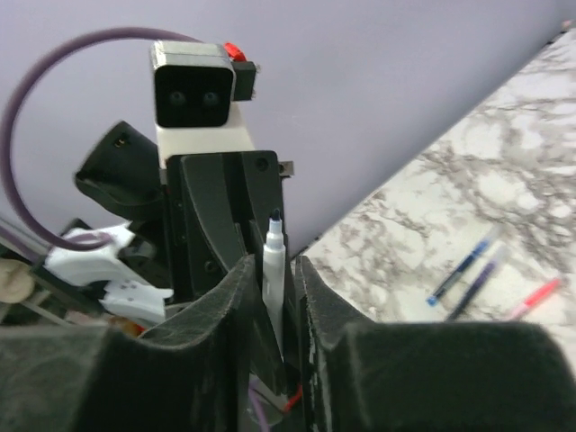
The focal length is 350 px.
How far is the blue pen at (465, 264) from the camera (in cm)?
48.9
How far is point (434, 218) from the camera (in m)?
0.567
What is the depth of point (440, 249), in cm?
51.9
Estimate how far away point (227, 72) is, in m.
0.184
